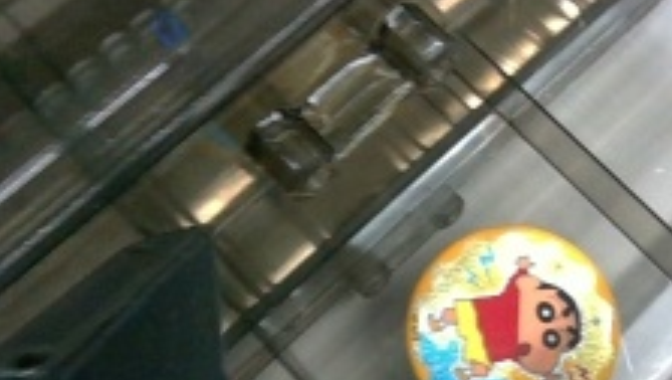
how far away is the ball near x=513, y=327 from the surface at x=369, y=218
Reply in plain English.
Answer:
Straight-line distance, the surface at x=369, y=218 to the ball near x=513, y=327: 4 cm.
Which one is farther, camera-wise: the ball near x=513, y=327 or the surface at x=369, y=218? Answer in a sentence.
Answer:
When the ball near x=513, y=327 and the surface at x=369, y=218 are compared by camera distance, the farther is the surface at x=369, y=218.
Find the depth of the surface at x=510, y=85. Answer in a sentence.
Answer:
The camera is separated from the surface at x=510, y=85 by 15 cm.
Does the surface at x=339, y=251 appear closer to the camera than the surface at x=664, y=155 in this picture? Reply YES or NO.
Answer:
YES
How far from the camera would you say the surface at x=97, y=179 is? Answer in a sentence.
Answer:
The range from the camera to the surface at x=97, y=179 is 9 cm.
